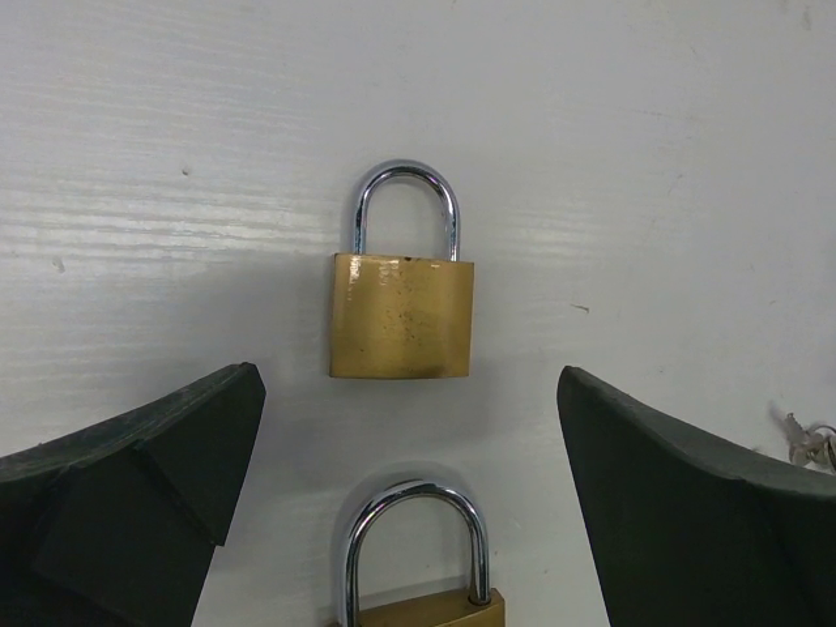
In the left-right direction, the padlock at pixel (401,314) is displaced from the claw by 0.3 centimetres left.
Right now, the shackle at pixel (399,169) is 7.2 centimetres from the gripper tips.
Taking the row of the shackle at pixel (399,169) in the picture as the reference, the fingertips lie below it.
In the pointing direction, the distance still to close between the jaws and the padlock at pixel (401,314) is 2.4 centimetres.
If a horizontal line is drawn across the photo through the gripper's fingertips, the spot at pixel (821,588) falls below it.
